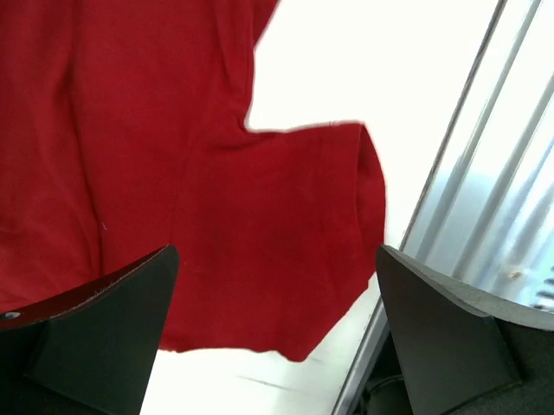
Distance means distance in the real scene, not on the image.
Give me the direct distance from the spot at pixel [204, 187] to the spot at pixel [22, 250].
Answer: About 15 centimetres.
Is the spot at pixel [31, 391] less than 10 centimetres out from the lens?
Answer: Yep.
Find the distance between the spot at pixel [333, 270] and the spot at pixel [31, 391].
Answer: About 20 centimetres.
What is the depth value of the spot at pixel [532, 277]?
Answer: About 24 centimetres.
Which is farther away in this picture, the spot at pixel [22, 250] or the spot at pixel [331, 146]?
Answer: The spot at pixel [22, 250].
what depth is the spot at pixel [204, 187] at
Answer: About 24 centimetres.
